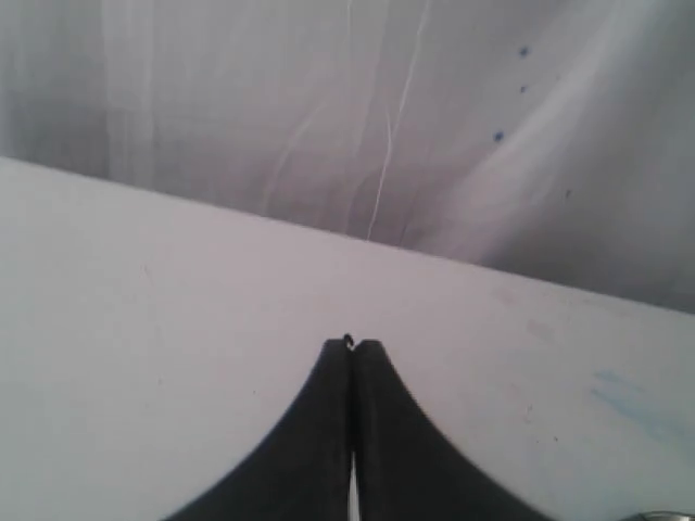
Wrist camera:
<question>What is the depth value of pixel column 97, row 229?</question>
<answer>Approximately 22.7 in.</answer>
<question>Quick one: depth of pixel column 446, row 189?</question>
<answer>Approximately 28.0 in.</answer>
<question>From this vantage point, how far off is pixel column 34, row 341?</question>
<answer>Approximately 17.0 in.</answer>
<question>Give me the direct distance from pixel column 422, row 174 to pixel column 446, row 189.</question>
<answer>Approximately 1.6 in.</answer>
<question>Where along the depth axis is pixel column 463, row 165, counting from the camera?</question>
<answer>Approximately 27.2 in.</answer>
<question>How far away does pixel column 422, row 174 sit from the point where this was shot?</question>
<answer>Approximately 27.6 in.</answer>
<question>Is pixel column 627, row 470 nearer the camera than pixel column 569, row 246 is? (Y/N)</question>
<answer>Y.</answer>
